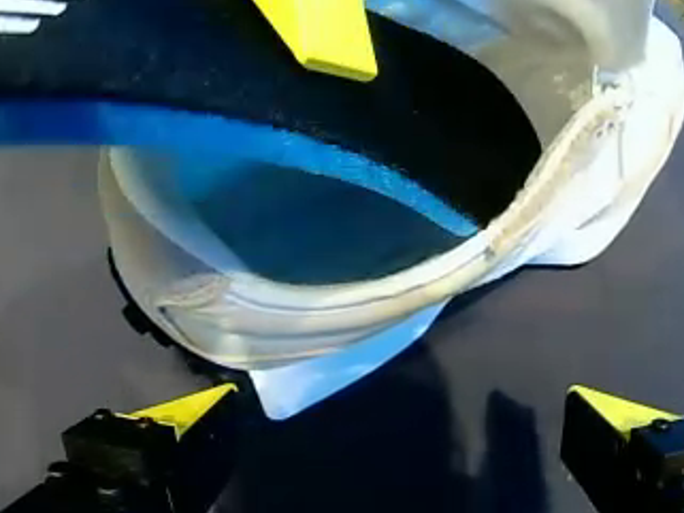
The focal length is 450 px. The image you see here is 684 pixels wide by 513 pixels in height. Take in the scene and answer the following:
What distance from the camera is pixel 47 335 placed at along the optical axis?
0.194 metres

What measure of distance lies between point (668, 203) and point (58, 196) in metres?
0.348

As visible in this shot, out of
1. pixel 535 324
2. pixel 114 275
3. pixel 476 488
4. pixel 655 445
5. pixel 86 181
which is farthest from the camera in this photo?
pixel 86 181

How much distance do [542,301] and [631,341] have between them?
50 millimetres

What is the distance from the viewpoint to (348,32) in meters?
0.073

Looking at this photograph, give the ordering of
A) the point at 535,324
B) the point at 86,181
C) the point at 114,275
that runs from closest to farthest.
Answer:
the point at 535,324 < the point at 114,275 < the point at 86,181

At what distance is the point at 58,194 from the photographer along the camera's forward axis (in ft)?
0.741

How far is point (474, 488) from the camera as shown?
160 millimetres

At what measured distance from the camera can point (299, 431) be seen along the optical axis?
174 millimetres

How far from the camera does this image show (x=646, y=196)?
0.204 m

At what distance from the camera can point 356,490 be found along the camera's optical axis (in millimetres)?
163

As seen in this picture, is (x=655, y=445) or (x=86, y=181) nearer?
(x=655, y=445)

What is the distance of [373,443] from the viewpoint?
6.71 inches

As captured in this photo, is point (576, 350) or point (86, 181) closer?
point (576, 350)

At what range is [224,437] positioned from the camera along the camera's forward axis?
4.13 inches

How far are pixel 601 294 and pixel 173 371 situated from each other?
0.199 m

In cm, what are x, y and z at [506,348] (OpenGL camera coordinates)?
(6.9, -4.0, -18.1)

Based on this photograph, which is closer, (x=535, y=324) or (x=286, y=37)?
(x=286, y=37)

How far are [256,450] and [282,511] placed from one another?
1.10 inches

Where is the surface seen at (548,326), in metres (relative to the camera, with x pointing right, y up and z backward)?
(0.090, -0.033, -0.183)

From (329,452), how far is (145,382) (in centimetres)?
8.6

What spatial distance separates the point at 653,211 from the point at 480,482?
6.55 inches

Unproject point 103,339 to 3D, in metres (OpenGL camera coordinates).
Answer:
(-0.115, -0.041, -0.193)
